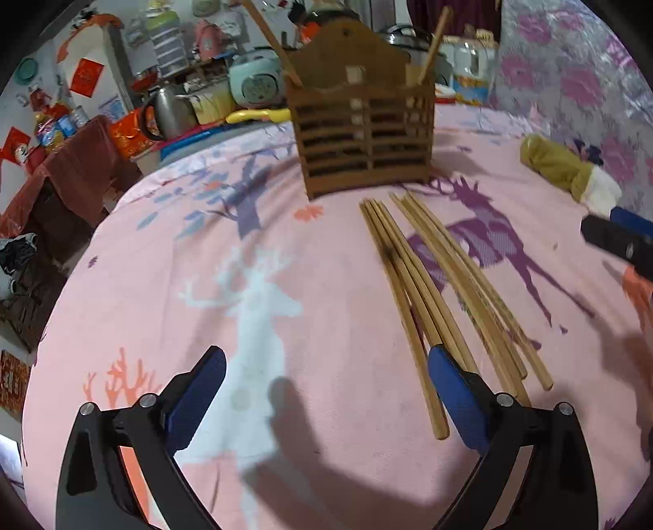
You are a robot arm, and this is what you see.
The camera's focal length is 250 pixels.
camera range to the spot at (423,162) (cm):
24.0
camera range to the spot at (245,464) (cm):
10.1
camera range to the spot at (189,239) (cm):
23.0
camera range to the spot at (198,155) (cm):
40.1
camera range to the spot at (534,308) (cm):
13.9
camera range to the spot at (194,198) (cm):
29.6
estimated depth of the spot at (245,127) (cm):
58.5
